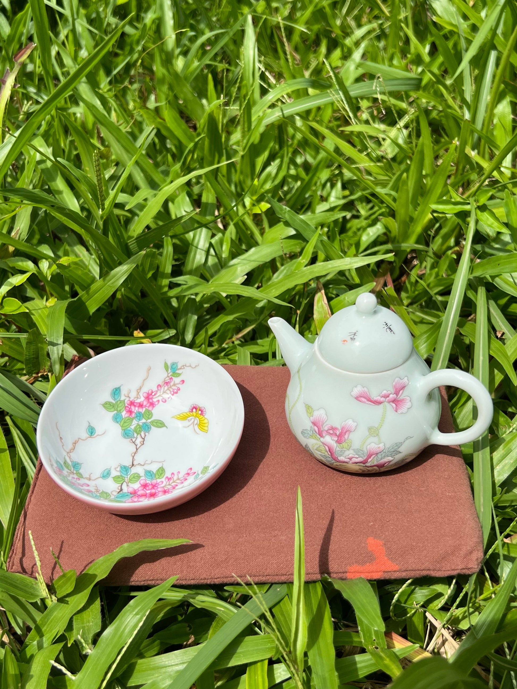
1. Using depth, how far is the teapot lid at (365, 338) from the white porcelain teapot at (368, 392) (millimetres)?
33 mm
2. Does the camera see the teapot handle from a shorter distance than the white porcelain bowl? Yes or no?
yes
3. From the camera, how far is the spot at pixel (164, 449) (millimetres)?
577 mm
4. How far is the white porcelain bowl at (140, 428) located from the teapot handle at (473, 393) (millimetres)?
220 mm
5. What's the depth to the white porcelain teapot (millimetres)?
491 mm
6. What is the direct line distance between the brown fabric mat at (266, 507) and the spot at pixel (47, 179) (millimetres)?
330 mm
